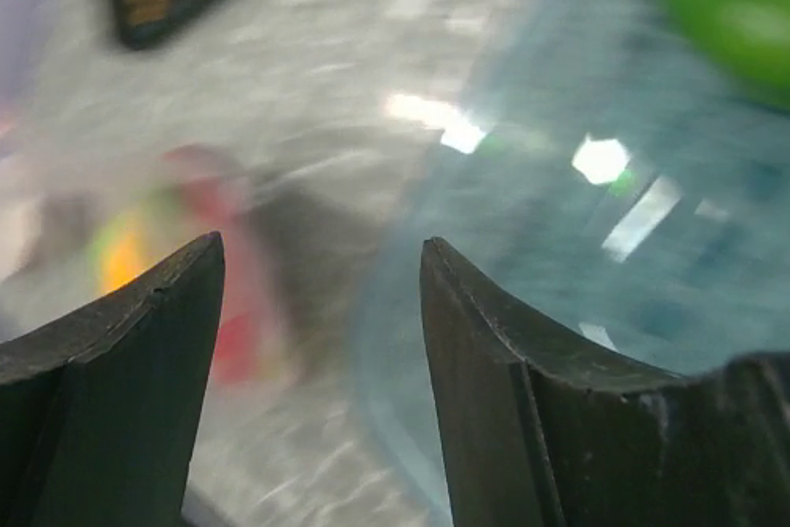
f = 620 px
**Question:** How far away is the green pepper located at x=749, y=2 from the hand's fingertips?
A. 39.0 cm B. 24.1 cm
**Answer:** B.

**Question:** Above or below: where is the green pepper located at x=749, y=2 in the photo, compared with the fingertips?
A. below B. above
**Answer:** B.

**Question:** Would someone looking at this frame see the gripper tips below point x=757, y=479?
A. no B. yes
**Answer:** A.

